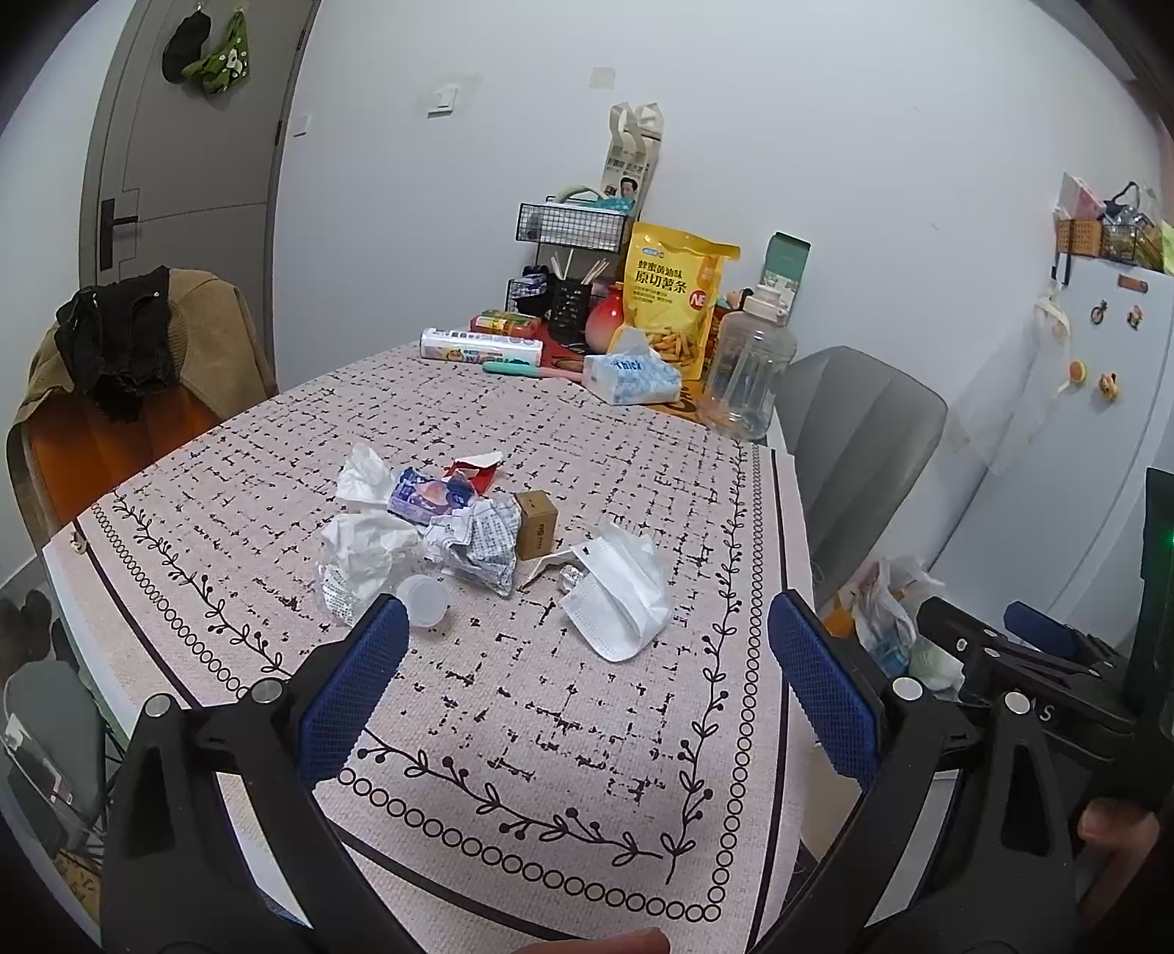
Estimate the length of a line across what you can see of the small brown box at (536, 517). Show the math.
Real size ≈ 5.5 cm
Edge pixels: (536, 489), (538, 557)
Size in the image = √((538 - 536)² + (557 - 489)²) = 68 px
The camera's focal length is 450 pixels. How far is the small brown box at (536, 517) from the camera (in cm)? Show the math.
Depth = focal length · real size / size in the image = 450 · 5.5 / 68 = 36.4 cm
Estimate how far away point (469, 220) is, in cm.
111.0
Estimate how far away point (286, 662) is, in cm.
22.0
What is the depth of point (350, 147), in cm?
109.0
